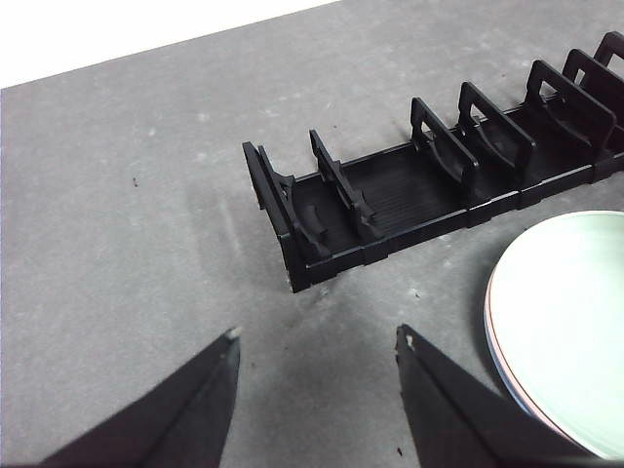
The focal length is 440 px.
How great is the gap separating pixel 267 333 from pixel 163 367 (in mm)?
85

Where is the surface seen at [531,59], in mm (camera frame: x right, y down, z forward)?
(270, -223, 566)

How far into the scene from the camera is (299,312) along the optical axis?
0.373 meters

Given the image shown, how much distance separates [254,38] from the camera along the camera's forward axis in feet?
2.162

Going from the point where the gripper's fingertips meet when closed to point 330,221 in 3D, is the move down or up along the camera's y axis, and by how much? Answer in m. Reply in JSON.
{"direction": "up", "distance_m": 0.042}

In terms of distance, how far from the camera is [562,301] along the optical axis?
35.4 centimetres

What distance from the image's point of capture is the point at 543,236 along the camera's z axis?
14.50 inches

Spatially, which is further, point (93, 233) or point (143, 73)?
point (143, 73)

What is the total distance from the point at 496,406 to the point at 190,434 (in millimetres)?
58

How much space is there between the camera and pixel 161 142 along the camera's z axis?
526 mm

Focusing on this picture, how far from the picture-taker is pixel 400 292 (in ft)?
1.236

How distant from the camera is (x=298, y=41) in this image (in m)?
0.643

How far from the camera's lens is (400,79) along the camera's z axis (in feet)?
1.855

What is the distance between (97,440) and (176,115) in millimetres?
536

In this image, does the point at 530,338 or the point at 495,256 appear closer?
the point at 530,338

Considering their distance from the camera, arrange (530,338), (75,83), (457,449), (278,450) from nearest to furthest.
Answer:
(457,449), (278,450), (530,338), (75,83)

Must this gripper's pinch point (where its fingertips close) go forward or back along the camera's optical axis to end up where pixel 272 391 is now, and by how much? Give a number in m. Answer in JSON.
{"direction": "forward", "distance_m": 0.211}

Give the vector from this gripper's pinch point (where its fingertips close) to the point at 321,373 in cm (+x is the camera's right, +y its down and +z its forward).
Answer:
(0.0, 7.7, 21.6)

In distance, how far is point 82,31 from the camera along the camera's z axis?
24.30 inches

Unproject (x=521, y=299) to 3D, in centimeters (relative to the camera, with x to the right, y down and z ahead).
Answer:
(16.0, 5.2, 35.3)

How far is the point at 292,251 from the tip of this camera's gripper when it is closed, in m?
0.221

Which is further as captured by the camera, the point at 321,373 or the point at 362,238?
the point at 362,238

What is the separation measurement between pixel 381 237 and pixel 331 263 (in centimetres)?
4.9

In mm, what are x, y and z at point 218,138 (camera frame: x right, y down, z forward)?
(-118, -113, 523)

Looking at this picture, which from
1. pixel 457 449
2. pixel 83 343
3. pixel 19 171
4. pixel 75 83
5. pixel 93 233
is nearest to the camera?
pixel 457 449

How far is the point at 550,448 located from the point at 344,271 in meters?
0.325

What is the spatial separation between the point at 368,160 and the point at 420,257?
4.79 inches
